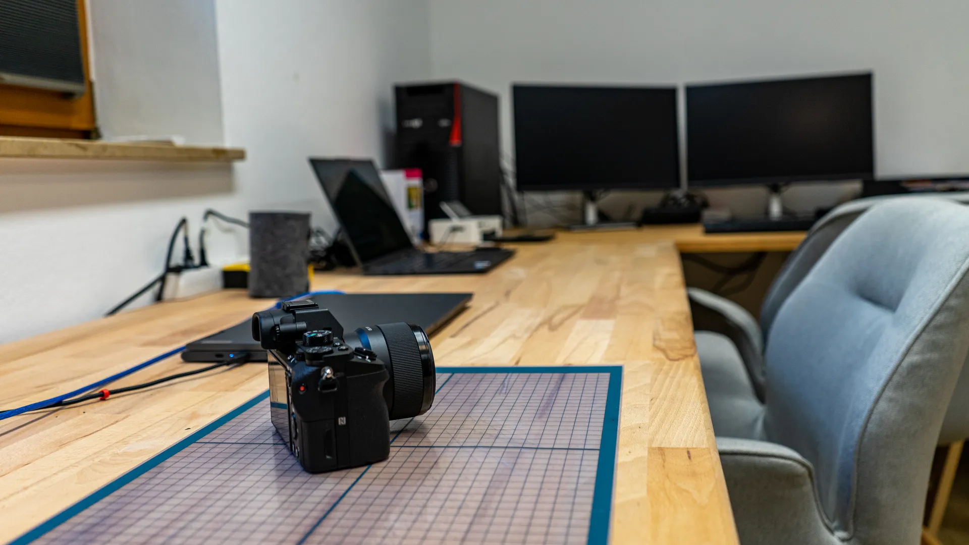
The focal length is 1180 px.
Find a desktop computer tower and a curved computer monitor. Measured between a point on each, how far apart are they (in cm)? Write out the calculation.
Desktop computer tower: pixel (450, 144), depth: about 313.6 cm
Curved computer monitor: pixel (779, 130), depth: about 334.1 cm
Offset across the image: about 92.9 cm
Depth offset = 334.1 - 313.6 = 20.5 cm
Distance = sqrt(offset across the image^2 + depth offset^2) = sqrt(92.9^2 + 20.5^2) = 95.1 cm
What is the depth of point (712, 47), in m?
3.58
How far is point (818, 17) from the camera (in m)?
3.49
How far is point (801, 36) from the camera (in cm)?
351.2
